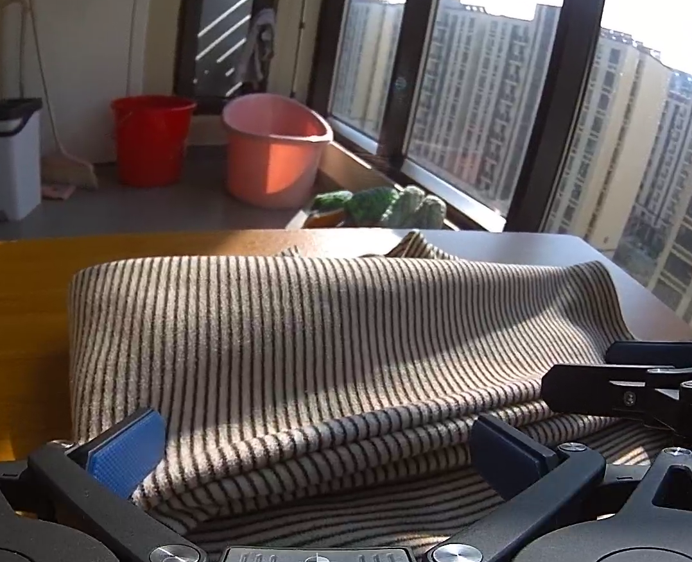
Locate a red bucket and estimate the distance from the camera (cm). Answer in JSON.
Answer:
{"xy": [151, 136], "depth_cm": 164.6}

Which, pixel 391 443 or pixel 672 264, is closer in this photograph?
pixel 391 443

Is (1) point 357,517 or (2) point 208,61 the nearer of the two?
(1) point 357,517

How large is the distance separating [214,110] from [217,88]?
105mm

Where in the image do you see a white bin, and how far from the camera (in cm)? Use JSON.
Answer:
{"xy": [10, 160], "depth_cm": 122.3}

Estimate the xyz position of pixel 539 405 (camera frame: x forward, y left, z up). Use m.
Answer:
(0.182, -0.080, -0.050)

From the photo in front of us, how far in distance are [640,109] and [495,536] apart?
1.128 metres

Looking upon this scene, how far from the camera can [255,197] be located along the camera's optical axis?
5.665 ft

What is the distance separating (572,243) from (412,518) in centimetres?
39.7

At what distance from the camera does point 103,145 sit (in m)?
1.822

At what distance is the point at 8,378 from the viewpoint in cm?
17.5

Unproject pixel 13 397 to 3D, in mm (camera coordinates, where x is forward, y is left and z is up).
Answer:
(166, 142, -49)

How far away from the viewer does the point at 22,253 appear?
258 millimetres

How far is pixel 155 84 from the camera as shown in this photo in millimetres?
1875

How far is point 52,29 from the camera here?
146.4 cm

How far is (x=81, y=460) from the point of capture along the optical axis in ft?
0.282

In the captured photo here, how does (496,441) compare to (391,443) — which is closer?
(496,441)

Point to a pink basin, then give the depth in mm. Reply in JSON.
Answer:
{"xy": [275, 147], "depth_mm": 1616}

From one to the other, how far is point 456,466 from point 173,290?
4.60 inches

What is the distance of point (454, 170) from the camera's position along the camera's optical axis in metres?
1.513
